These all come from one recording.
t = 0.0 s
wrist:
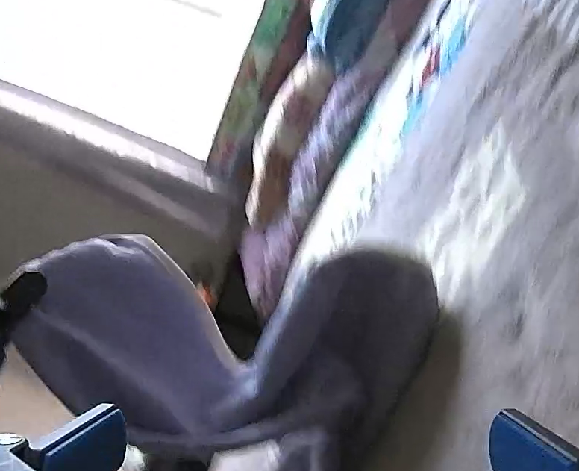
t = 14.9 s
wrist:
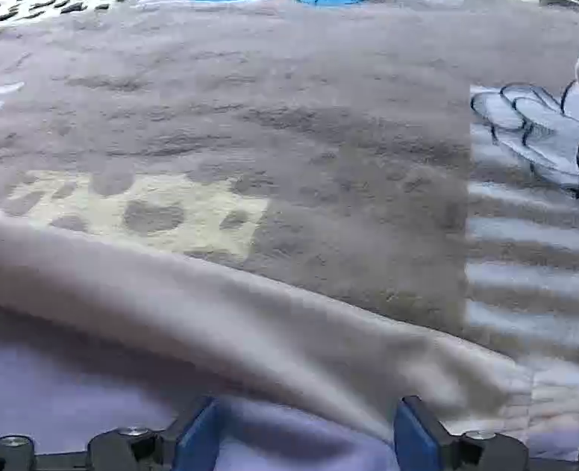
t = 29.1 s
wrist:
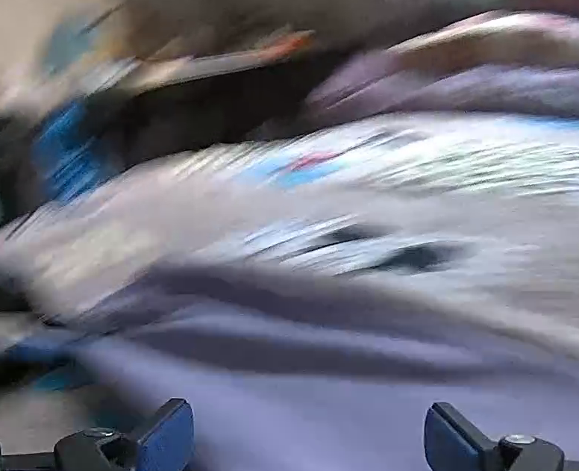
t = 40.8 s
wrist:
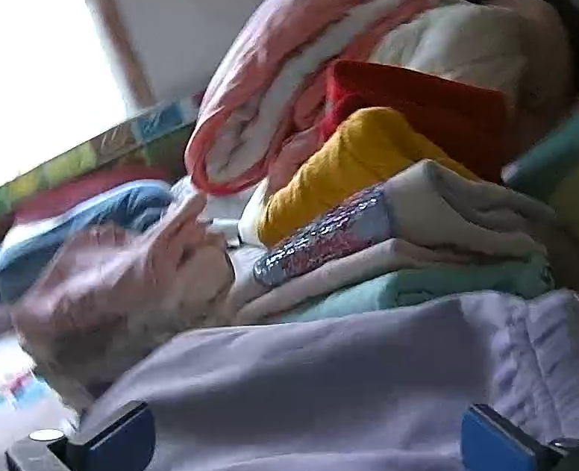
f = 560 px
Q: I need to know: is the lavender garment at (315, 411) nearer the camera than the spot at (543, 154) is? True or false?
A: true
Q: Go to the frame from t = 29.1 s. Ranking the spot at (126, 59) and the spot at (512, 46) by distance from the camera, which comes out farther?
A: the spot at (126, 59)
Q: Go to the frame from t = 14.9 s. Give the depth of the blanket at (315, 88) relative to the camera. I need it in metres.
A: around 0.3 m
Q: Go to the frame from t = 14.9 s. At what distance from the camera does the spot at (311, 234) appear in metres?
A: around 0.2 m
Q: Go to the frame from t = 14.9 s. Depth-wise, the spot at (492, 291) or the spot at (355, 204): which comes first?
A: the spot at (492, 291)
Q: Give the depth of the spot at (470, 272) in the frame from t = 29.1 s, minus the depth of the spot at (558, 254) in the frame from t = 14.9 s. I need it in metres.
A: 0.2 m
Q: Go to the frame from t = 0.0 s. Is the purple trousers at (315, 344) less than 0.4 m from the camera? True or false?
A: true
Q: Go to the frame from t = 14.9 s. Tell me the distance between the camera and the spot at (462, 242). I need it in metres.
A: around 0.2 m
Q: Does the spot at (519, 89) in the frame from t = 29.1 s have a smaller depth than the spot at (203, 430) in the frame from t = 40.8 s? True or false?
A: false
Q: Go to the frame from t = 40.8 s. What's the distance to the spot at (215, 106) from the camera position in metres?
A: around 0.9 m
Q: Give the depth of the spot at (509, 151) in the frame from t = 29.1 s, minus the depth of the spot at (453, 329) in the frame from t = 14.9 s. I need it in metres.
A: 0.6 m
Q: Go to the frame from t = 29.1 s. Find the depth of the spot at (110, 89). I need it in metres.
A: around 1.3 m
